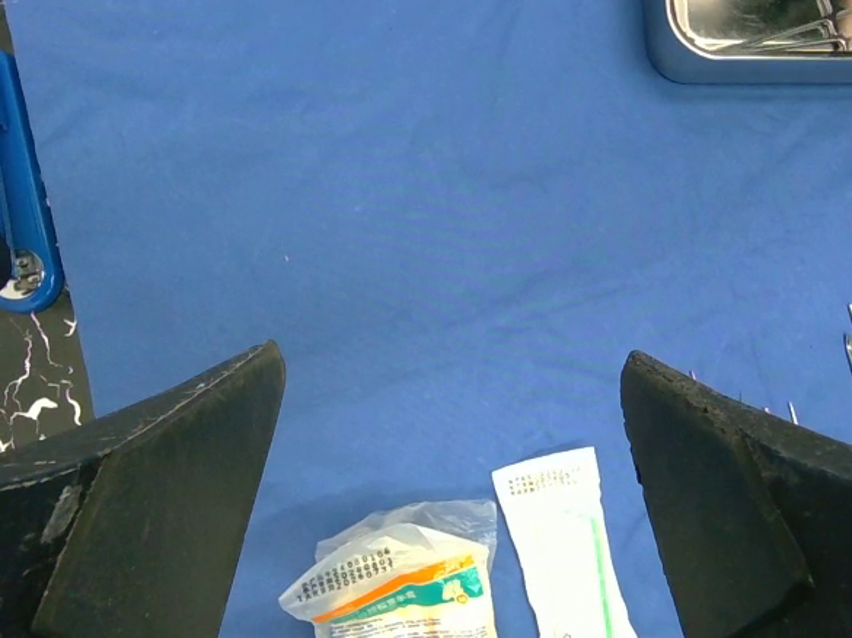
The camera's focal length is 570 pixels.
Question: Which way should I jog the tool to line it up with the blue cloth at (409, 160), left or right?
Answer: Left.

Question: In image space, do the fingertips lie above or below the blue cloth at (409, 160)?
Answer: Below.

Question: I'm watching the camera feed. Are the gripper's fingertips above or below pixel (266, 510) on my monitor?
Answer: Above.

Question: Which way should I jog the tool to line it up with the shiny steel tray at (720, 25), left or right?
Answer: Right.

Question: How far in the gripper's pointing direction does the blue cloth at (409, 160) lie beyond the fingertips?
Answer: 19.8cm.

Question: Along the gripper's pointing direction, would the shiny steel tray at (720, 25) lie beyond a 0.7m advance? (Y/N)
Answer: N.

